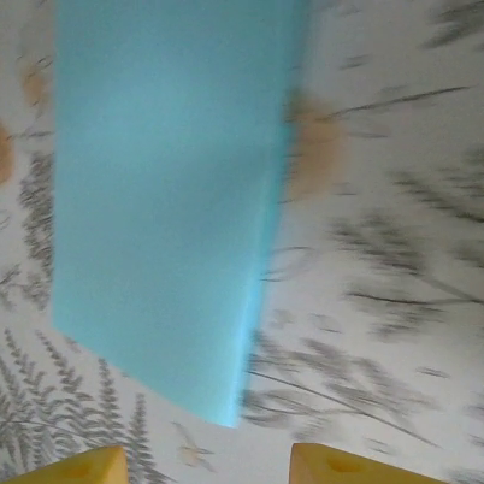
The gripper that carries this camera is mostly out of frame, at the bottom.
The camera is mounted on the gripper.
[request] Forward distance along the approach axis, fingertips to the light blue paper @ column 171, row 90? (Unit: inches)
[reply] 3.5 inches.
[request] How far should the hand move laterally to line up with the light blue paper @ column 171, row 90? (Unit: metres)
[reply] 0.010 metres to the left.
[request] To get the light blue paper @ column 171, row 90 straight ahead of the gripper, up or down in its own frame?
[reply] Up.
